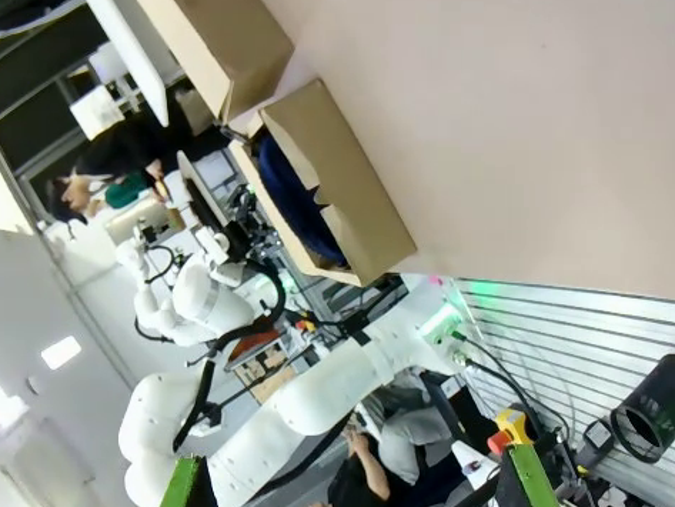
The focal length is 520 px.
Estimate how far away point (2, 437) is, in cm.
259.4
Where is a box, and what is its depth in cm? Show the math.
Pixel: (306, 122)
Opposite edges: (273, 104), (370, 282)
Apparent size = sqrt((370 - 273)^2 + (282 - 104)^2) = 203 px
Real size ≈ 23.7 cm
Distance = focal length * real size / apparent size = 520 * 23.7 / 203 = 60.7 cm
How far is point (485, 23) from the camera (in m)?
0.286
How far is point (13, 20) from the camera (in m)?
2.752
